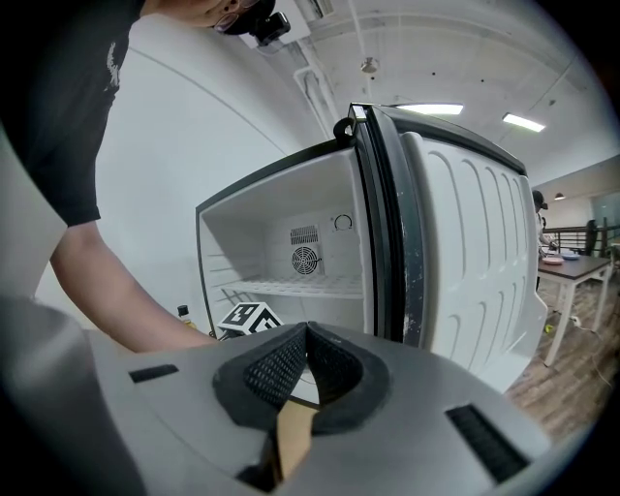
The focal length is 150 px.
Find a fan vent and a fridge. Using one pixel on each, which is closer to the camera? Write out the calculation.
Fan vent: pixel (306, 259), depth ≈ 39.3 cm
Fridge: pixel (397, 230), depth ≈ 10.2 cm
Depths: 10.2 < 39.3
Closer: fridge
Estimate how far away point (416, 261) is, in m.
0.10
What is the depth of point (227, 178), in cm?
68.7
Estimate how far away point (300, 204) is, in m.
0.32
